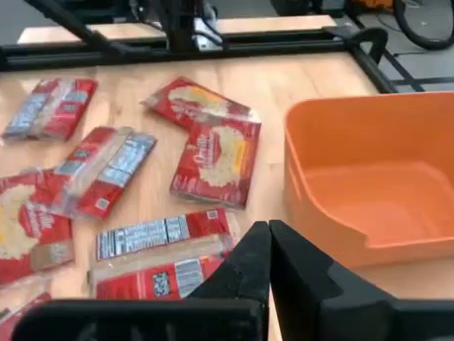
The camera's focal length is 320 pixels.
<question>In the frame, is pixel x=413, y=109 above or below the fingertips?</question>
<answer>Above.</answer>
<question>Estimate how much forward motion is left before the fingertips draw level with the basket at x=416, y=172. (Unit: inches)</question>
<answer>Approximately 13.6 inches.</answer>
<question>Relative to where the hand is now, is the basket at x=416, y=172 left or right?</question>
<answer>Right.</answer>
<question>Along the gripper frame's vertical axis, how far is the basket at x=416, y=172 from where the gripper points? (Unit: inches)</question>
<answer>4.0 inches down.</answer>
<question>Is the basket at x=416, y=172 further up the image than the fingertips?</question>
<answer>Yes.</answer>
